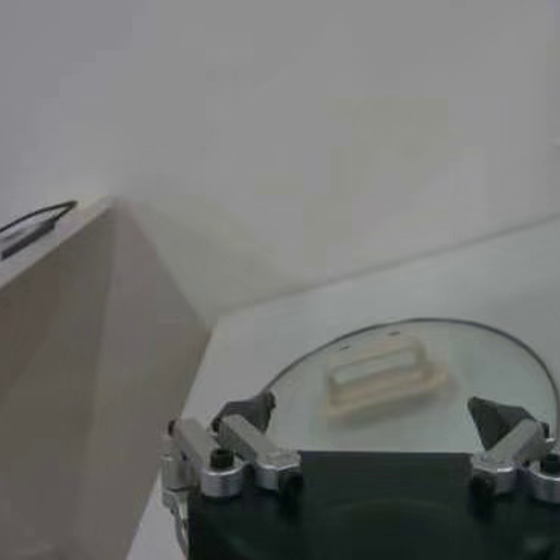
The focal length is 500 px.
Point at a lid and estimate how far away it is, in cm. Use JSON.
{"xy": [373, 396], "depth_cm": 40.5}
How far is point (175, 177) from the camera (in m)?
0.627
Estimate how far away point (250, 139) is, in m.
0.611
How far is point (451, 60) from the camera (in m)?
0.582
